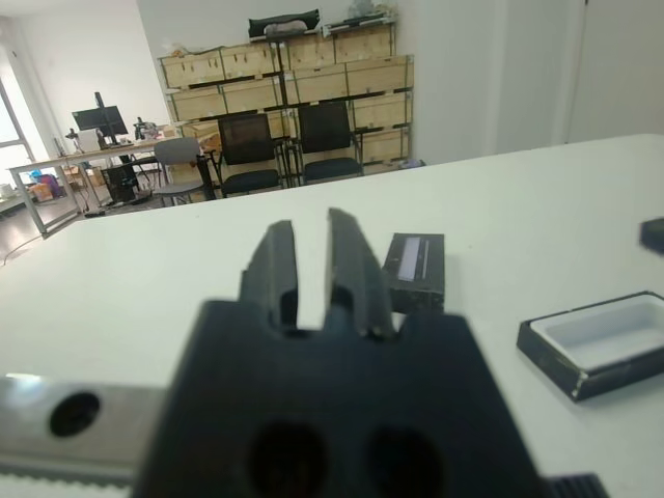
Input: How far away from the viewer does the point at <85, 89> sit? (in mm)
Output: around 3280 mm
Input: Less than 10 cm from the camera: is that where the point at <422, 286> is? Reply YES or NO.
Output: NO
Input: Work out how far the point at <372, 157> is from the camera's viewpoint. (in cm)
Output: around 261.4 cm
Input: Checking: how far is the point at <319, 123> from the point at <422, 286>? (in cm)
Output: around 230.4 cm
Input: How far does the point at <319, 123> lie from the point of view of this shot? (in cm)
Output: around 232.4 cm
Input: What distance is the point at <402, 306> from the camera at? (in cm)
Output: around 25.0 cm
